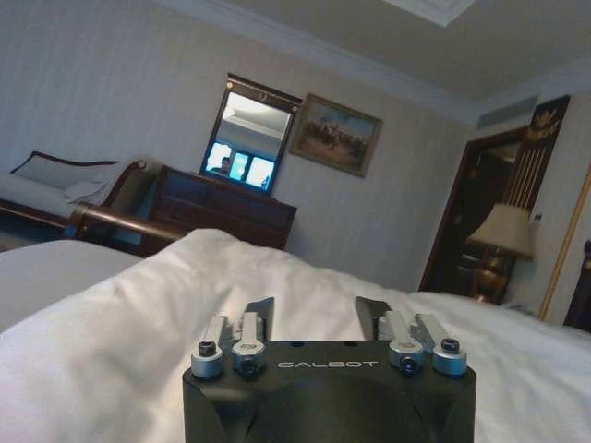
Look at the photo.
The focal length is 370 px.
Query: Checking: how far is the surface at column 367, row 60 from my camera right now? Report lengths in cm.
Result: 354 cm.
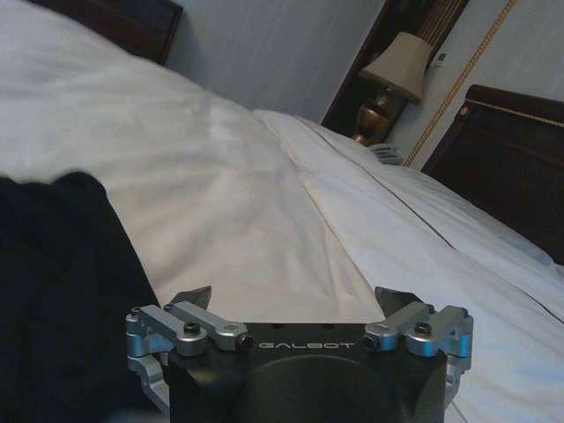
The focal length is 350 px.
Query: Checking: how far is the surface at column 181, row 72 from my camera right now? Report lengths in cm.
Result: 302 cm.
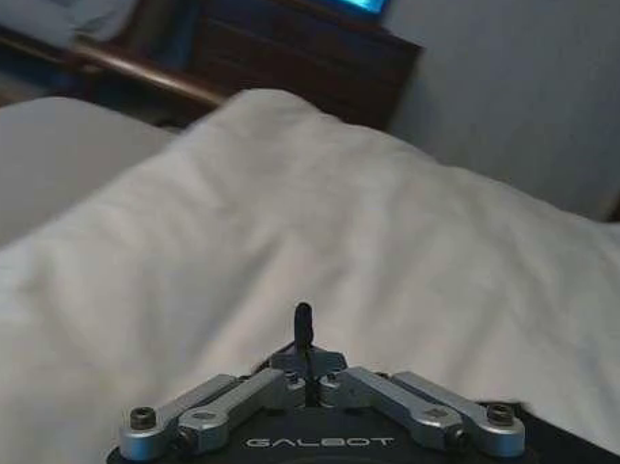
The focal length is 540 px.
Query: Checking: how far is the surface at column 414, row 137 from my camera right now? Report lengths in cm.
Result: 334 cm.
